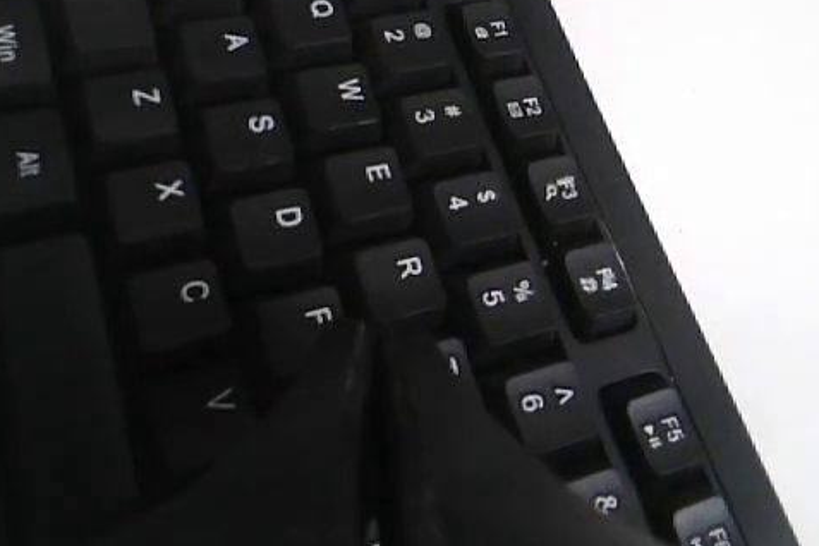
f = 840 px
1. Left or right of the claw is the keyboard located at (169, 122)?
Left.
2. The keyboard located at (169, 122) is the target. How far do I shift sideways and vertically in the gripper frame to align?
0.036 m left, 0.031 m up.
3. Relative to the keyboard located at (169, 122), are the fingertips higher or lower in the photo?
Lower.
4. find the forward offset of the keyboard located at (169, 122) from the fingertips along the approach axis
0.045 m.
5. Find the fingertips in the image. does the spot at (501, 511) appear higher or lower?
Lower.
